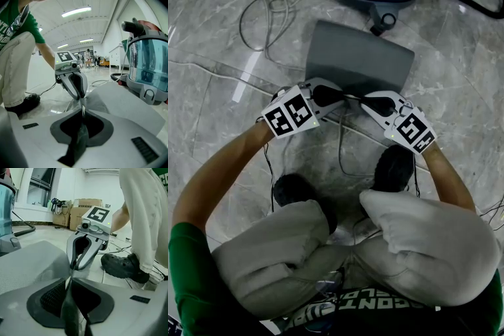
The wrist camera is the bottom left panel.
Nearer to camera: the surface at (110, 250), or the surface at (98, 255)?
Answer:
the surface at (98, 255)
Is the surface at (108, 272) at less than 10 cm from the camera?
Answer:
no
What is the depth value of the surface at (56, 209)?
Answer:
approximately 124.6 cm
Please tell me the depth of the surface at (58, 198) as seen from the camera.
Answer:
approximately 133.5 cm
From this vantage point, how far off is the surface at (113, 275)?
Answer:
approximately 31.0 cm
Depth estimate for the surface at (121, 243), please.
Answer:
approximately 139.4 cm
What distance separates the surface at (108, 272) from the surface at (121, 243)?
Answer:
approximately 130.6 cm
